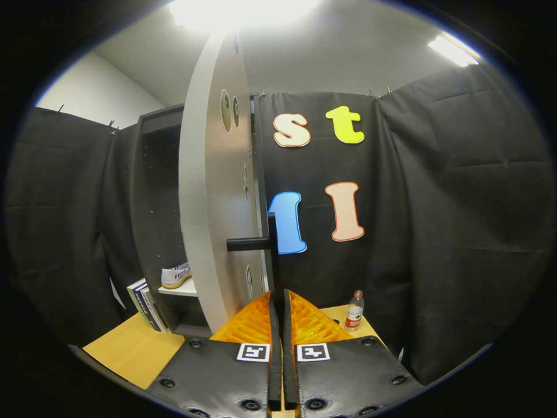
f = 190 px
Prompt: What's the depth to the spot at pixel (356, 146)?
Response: ~0.846 m

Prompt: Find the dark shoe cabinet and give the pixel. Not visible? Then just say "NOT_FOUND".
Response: (156, 192)

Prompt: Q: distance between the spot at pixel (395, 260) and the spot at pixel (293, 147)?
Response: ~0.803 m

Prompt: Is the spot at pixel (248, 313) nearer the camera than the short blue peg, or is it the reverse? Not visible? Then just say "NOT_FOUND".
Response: NOT_FOUND

